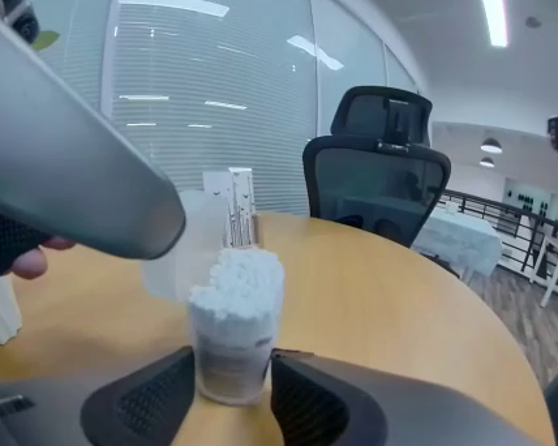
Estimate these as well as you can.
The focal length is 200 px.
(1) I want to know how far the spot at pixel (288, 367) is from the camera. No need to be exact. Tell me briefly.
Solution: It's about 0.08 m away.
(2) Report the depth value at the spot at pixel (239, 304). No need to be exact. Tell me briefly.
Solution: Roughly 0.08 m.
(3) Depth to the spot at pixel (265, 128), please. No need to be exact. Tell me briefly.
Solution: Its depth is about 0.98 m.
